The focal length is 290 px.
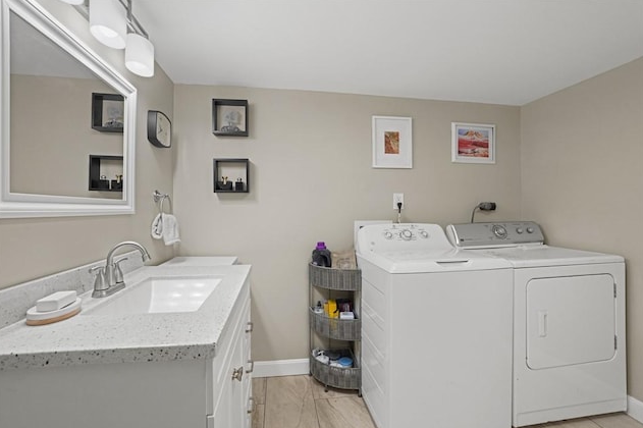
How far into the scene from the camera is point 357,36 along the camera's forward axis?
1540mm

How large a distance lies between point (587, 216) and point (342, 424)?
2.16 m

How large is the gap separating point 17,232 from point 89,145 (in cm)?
44

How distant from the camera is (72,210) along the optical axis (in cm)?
103

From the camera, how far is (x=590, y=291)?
5.61 feet

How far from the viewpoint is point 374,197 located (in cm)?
233

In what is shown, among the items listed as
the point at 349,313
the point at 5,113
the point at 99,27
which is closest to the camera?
the point at 5,113

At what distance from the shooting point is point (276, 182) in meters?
2.20

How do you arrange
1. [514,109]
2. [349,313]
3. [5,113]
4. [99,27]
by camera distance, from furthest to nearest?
[514,109]
[349,313]
[99,27]
[5,113]

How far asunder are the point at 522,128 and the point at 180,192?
9.58ft

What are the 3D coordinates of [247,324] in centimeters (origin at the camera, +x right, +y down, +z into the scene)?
(-37, 55, 142)

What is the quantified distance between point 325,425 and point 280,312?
790mm

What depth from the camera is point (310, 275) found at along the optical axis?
84.6 inches

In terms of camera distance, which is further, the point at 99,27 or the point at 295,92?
the point at 295,92

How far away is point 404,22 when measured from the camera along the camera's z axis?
1.44m

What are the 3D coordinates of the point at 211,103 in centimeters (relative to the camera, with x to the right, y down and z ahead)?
(-82, -83, 213)

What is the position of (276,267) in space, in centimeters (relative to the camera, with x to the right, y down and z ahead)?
(-35, 41, 220)

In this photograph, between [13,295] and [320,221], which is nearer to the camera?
[13,295]

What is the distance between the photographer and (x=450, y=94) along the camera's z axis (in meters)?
2.31

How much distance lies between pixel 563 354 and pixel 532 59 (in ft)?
5.88

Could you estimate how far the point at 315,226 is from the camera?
2246mm

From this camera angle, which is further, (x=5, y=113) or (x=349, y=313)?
(x=349, y=313)

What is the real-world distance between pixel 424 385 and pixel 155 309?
4.50ft
